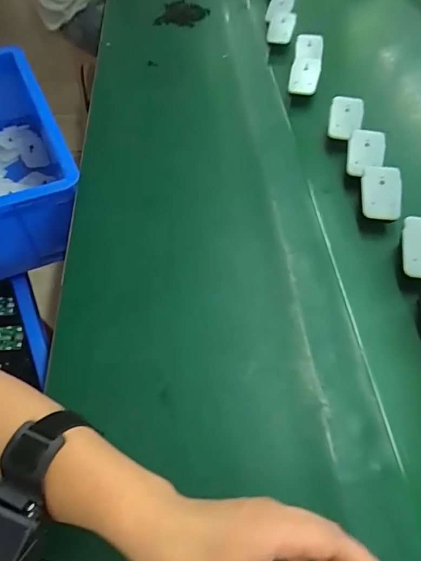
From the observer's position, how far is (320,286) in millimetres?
432

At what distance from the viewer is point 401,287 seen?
0.444 m

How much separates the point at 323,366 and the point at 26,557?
0.879 feet

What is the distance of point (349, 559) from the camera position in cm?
24.1

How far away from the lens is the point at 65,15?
109.7cm

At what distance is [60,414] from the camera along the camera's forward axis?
11.99 inches

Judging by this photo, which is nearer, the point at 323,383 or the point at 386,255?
the point at 323,383

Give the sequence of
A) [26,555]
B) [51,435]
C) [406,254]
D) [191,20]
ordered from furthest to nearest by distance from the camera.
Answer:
[191,20] → [406,254] → [51,435] → [26,555]

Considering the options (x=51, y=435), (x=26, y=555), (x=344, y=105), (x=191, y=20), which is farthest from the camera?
(x=191, y=20)

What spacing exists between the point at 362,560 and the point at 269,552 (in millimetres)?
54

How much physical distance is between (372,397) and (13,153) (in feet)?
2.282

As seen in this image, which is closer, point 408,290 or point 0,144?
point 408,290

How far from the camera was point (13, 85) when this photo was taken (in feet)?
2.282

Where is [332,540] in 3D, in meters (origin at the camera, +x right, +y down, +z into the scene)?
(0.070, 0.150, 0.244)

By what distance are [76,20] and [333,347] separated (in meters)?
1.136

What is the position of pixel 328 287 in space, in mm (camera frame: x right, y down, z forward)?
(120, 7, 428)

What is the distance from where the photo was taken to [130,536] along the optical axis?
0.244 meters

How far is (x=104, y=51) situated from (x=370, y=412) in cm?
71.8

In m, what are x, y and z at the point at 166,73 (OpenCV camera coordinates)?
(-0.078, -0.364, 0.742)

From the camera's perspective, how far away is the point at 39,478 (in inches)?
10.75

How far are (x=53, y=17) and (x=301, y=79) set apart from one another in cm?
87.6

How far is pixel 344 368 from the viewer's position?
382mm
